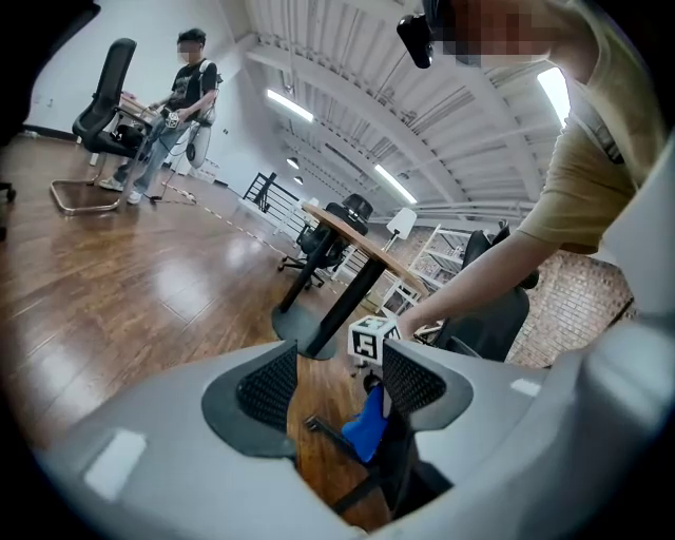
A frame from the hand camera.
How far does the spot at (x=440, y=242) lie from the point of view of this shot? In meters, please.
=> About 3.29 metres.
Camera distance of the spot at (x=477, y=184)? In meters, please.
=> About 2.18 metres.
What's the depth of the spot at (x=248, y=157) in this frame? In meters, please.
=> About 4.43 metres.
